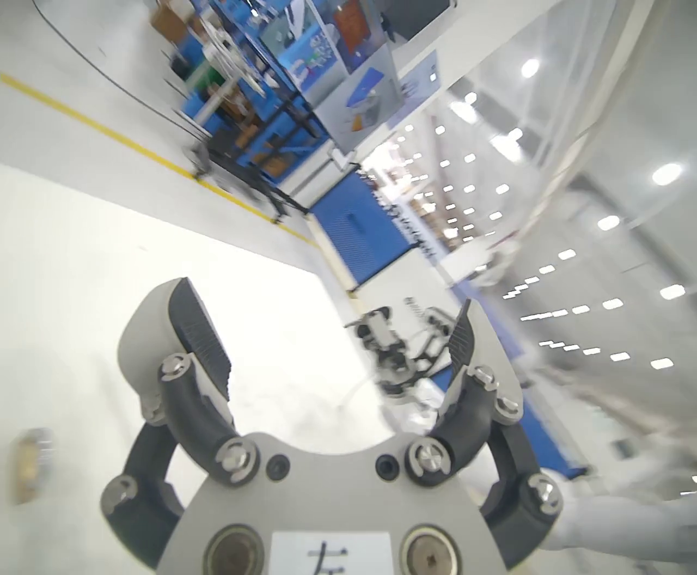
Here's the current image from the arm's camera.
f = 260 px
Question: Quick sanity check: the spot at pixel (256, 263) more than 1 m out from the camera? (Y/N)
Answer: N

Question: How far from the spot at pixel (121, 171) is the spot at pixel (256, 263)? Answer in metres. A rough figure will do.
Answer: 1.4

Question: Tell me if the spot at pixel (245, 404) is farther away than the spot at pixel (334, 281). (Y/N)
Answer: N

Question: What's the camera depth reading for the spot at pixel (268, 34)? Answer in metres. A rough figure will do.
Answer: 1.8

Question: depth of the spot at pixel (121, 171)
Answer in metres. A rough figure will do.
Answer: 1.3

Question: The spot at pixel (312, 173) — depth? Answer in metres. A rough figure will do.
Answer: 3.3

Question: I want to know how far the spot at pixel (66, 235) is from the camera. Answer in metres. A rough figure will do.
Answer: 0.3

